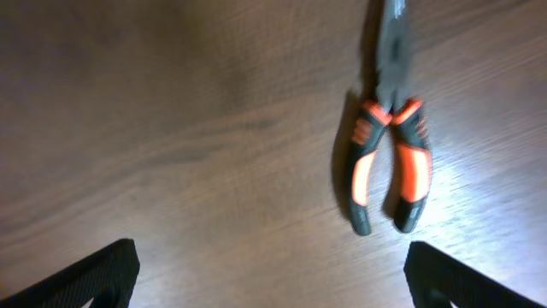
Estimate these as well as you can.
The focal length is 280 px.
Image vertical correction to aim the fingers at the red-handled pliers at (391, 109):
Up.
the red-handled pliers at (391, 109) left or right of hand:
Right.
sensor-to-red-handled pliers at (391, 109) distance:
166 millimetres.
